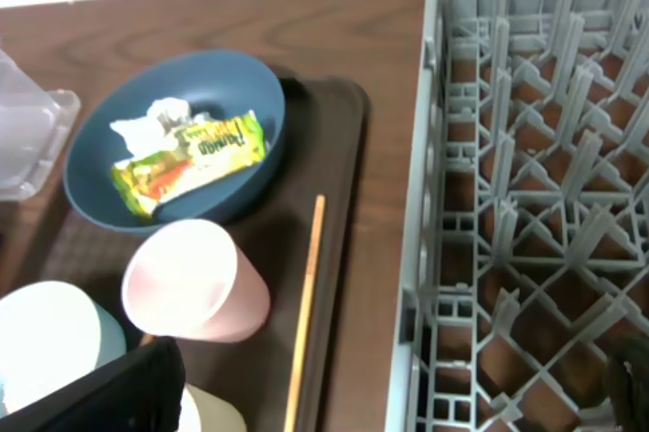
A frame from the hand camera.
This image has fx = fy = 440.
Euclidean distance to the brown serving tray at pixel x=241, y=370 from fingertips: 0.27 m
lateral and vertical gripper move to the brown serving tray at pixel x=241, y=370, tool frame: left: 0.11 m, down: 0.17 m
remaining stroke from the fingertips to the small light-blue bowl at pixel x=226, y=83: 0.37 m
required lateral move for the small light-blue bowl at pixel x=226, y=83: left
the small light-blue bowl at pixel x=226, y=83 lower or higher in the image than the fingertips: higher
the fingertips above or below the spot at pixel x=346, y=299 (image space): below
